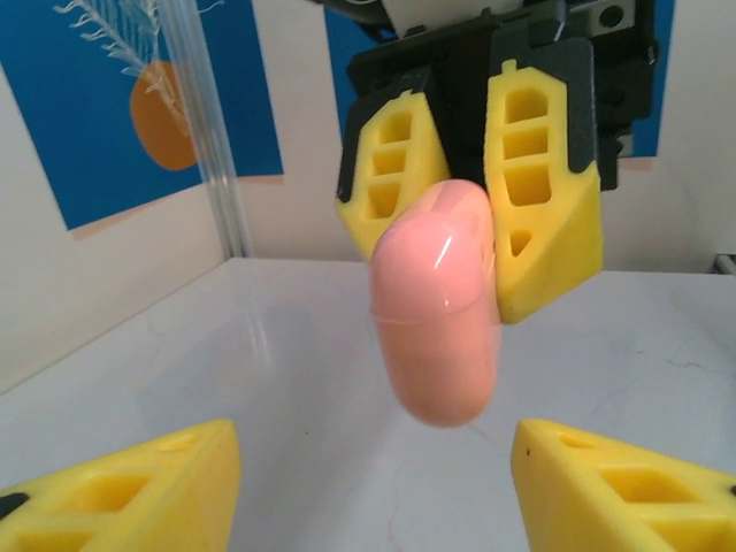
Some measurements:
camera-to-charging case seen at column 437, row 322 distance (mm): 77
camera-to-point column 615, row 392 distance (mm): 353
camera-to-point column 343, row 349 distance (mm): 465
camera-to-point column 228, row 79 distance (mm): 715
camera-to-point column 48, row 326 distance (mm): 534
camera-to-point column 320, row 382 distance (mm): 418
